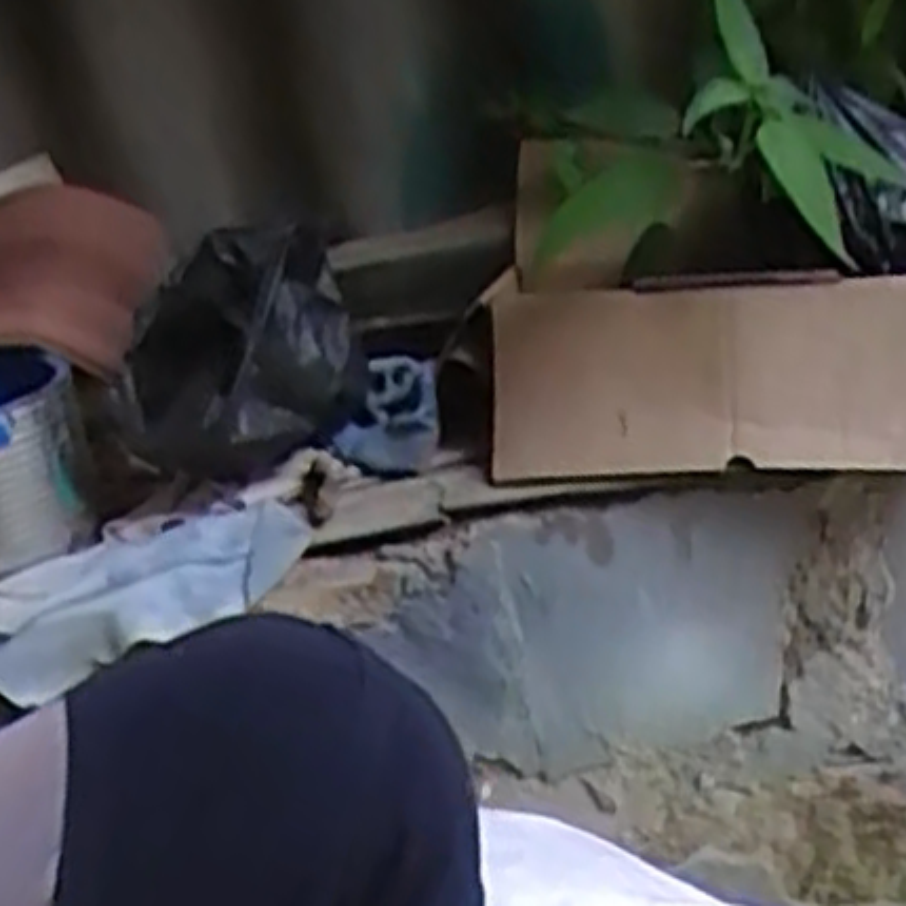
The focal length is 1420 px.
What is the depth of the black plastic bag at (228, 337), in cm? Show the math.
Edges: (242, 225), (242, 480)
Real size ≈ 16.6 cm
Size in the image = 480 - 225 = 255 px
Depth = focal length × real size / size in the image = 1420 × 16.6 / 255 = 92.4 cm
